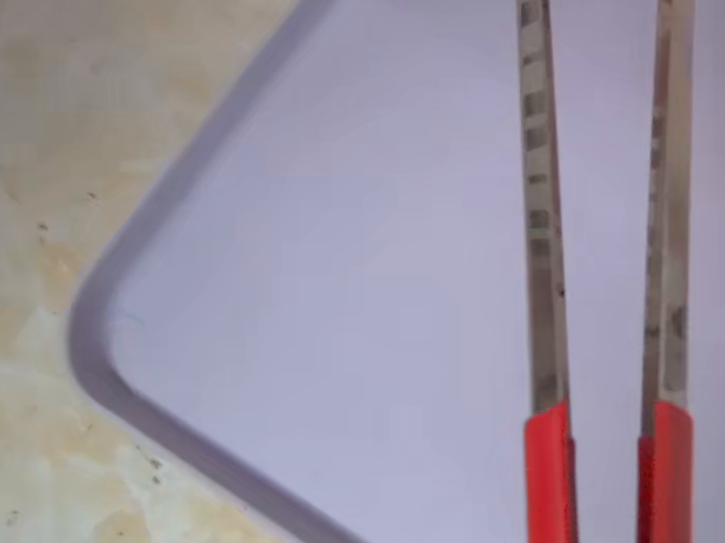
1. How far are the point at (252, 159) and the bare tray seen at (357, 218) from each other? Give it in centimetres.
5.0 centimetres
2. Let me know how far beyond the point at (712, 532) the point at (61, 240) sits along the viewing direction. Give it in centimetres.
12.5 centimetres
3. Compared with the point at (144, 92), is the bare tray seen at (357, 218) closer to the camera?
Yes
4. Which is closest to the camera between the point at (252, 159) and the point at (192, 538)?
The point at (192, 538)
